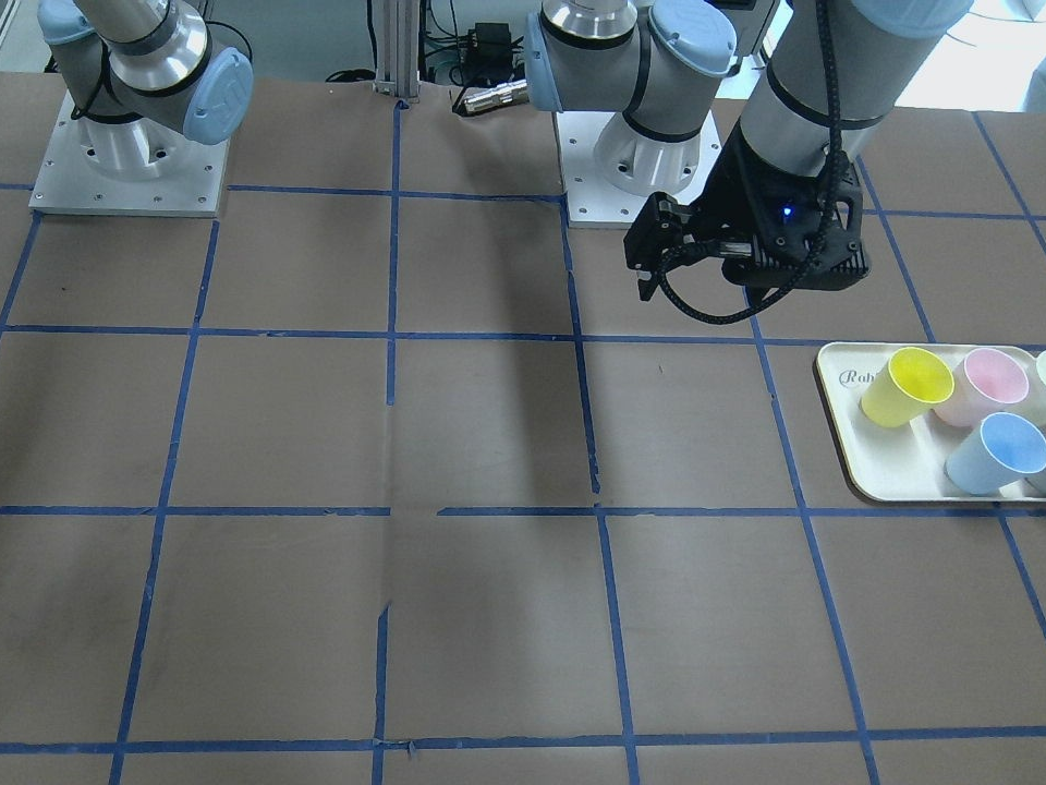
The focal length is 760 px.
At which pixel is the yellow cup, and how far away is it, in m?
(914, 379), 0.922 m
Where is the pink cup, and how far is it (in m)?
(987, 379), 0.922 m
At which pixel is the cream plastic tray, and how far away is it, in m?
(902, 462), 0.910 m
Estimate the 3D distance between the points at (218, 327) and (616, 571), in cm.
56.8
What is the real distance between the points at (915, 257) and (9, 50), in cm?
242.5
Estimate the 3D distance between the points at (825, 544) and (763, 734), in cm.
22.9
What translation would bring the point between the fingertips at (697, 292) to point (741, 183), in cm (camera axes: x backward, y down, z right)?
13.9, -5.1, -1.7
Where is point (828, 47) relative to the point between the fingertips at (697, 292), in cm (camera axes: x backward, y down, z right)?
23.4, -9.6, -0.8
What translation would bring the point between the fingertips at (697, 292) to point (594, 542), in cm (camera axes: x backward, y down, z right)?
-21.1, 24.8, -4.6
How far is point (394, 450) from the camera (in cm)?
89.3
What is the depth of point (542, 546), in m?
0.84
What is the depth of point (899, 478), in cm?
89.9
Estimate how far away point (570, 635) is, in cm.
79.4
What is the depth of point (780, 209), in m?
0.48
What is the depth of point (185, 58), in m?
0.83
